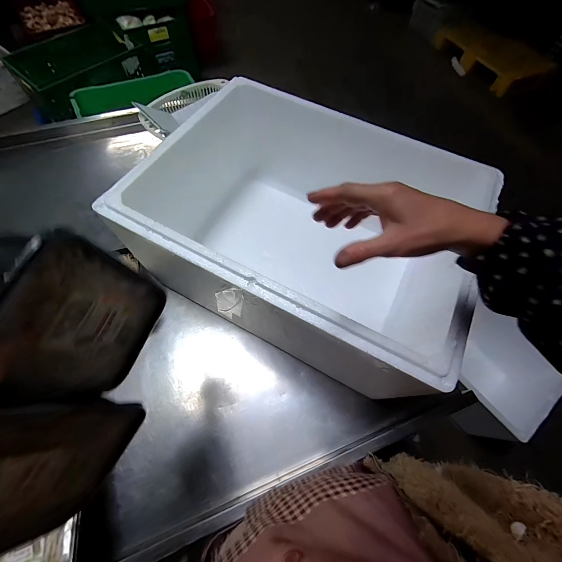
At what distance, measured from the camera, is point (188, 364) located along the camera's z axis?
0.565 m

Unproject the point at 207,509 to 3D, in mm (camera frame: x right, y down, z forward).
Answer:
(-123, 383, 450)

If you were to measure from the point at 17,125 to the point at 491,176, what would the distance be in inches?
112.21

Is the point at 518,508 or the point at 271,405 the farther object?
the point at 271,405

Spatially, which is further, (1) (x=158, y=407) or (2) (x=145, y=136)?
(2) (x=145, y=136)

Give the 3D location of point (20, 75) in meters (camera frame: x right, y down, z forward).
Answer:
(-1.265, -0.998, 1.306)

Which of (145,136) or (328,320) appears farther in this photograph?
(145,136)

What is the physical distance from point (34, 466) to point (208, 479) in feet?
1.166

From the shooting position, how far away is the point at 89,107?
1262mm

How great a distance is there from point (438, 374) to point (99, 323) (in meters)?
0.368

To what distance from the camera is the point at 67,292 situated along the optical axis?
200 mm

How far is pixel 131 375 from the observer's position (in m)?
0.533

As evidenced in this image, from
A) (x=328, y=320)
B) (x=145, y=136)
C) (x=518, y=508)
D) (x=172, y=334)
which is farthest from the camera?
(x=145, y=136)

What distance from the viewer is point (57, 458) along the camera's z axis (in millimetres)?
211

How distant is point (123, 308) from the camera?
10.44 inches

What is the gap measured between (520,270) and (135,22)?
2.211 metres

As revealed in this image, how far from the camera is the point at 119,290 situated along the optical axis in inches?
9.94

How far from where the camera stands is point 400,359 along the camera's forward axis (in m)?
0.329

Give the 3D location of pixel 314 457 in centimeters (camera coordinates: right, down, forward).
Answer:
(6.3, 33.0, 50.1)

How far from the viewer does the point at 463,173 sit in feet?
1.567

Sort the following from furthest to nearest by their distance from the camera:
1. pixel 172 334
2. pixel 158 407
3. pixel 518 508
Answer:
pixel 172 334
pixel 158 407
pixel 518 508

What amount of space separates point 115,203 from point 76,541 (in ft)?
1.604

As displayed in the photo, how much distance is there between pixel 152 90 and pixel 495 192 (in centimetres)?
154.9
